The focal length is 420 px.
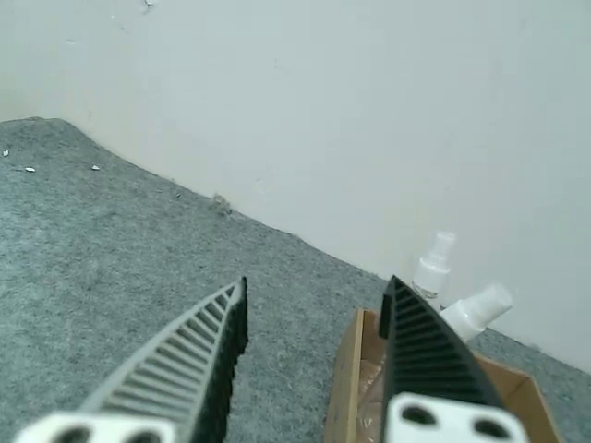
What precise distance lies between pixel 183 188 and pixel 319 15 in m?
0.29

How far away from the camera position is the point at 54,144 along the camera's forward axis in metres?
0.58

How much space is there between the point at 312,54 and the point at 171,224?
26.8 centimetres

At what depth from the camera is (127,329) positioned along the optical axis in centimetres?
37.8

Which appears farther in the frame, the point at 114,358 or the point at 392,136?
the point at 392,136

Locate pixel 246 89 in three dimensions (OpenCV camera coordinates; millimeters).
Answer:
(-60, -172, 533)

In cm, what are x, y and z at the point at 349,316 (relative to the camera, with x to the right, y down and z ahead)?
(6.7, 11.0, 49.7)

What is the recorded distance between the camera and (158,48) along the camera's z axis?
546 millimetres

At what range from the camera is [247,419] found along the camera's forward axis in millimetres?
345

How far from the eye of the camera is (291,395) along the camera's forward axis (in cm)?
37.9

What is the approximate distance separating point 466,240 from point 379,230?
0.11m

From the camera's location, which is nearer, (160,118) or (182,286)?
(182,286)

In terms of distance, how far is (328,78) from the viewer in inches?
19.43

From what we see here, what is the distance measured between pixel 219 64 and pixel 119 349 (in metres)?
0.36

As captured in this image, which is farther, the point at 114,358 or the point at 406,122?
the point at 406,122

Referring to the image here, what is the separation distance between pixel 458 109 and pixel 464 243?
16.8 centimetres

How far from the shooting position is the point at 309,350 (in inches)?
16.91

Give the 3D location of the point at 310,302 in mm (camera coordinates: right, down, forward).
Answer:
(20, 93, 490)

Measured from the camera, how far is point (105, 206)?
513 millimetres

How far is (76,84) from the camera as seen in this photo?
24.12 inches

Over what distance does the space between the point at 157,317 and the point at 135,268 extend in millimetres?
72
